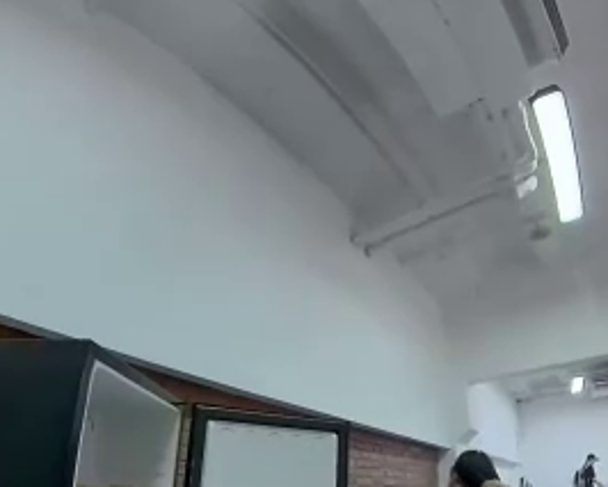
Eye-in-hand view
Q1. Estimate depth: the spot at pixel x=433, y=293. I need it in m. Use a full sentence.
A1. The distance between the camera and the spot at pixel x=433, y=293 comes out to 3.57m.

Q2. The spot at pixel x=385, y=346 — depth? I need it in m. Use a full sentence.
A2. The picture puts the spot at pixel x=385, y=346 at a depth of 2.35m.

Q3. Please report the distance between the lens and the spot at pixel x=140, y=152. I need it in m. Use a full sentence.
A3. From where the picture was taken, the spot at pixel x=140, y=152 is about 1.34m away.

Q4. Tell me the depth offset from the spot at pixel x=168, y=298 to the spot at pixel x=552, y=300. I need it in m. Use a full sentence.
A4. Seen from the camera, the spot at pixel x=552, y=300 lies further off than the spot at pixel x=168, y=298 by about 1.73m.

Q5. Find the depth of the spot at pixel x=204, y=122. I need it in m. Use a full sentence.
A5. Looking through the camera, the spot at pixel x=204, y=122 is about 1.73m away.

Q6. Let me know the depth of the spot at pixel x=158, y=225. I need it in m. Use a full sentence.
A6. The distance from the camera to the spot at pixel x=158, y=225 is 1.28m.

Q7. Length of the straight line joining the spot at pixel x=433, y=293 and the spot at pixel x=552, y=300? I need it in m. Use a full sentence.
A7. The spot at pixel x=433, y=293 and the spot at pixel x=552, y=300 sit about 1.17m from each other.

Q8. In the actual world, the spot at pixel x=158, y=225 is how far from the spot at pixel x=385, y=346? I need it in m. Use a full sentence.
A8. The estimated distance from the spot at pixel x=385, y=346 to the spot at pixel x=158, y=225 is 1.75m.

